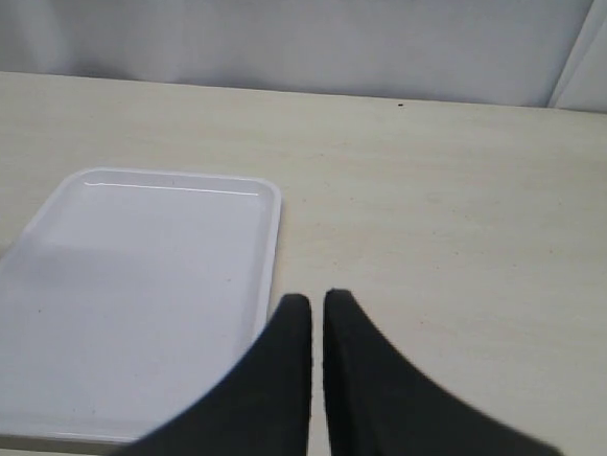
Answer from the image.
Can you tell how far the tray at column 119, row 294 is from the camera?

38.7cm

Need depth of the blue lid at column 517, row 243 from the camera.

Not in view

I wonder if the spot at column 53, row 314 is further away from the camera than the spot at column 456, row 238.

No

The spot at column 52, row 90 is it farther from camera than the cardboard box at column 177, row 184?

Can't see any cardboard box

